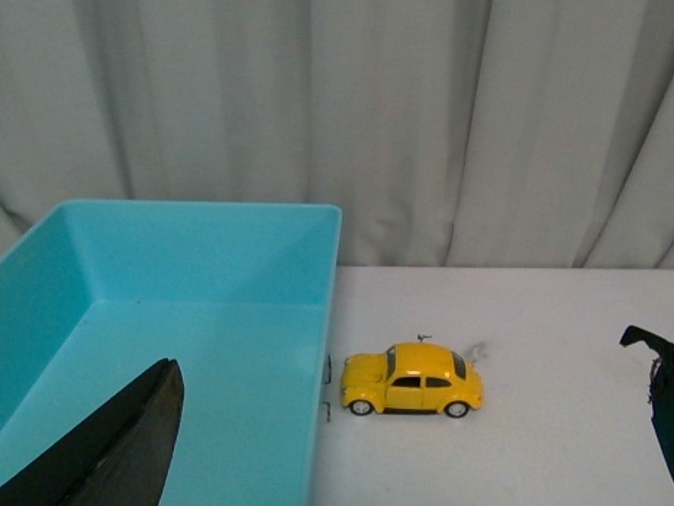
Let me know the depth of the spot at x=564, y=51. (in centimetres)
43.8cm

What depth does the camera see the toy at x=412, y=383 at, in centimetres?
41.3cm

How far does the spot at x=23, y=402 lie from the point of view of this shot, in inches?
17.2in

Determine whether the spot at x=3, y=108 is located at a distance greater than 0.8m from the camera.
no

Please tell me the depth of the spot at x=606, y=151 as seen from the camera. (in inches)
19.5in

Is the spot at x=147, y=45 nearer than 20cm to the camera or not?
no

